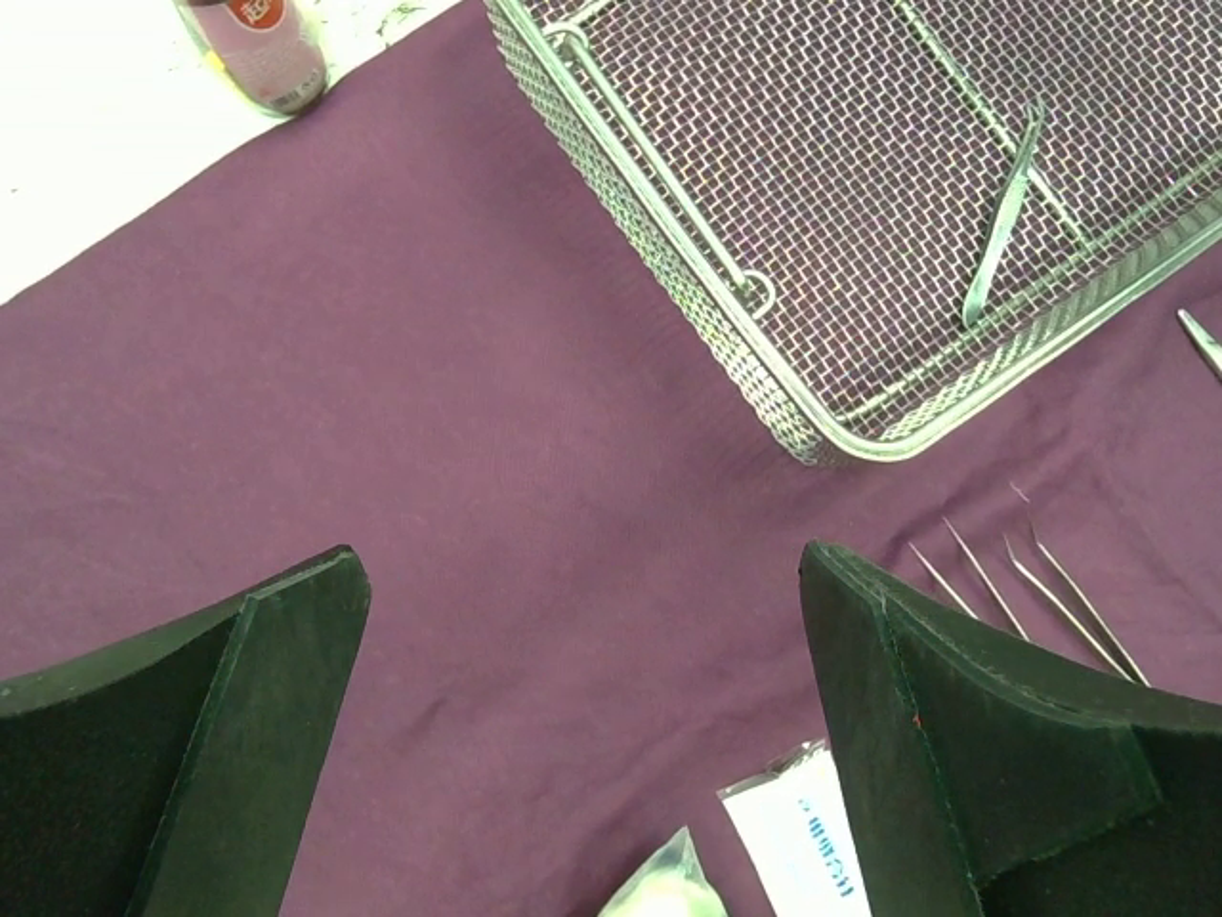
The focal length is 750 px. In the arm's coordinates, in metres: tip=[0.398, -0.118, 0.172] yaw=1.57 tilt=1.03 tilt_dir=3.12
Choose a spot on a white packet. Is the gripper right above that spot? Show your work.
White packet: pixel (669, 887)
Where the gripper would land: (590, 575)
Error right in the picture ~ 0.027 m
Error up in the picture ~ -0.111 m
Picture right, in the arm's axes = (cos(yaw), sin(yaw)) = (cos(1.57), sin(1.57)) = (0.001, 1.000)
Picture up, in the arm's axes = (-sin(yaw), cos(yaw)) = (-1.000, 0.001)
Move = error right * picture right + error up * picture up = 0.027 * (0.001, 1.000) + (-0.111) * (-1.000, 0.001) = (0.111, 0.027) m
Goal = tip + move = (0.398, -0.118) + (0.111, 0.027) = (0.509, -0.091) m
Length of the move = sqrt(0.111**2 + 0.027**2) = 0.114 m
Lined up (within 0.02 m)? 0.114 >= 0.02, so no
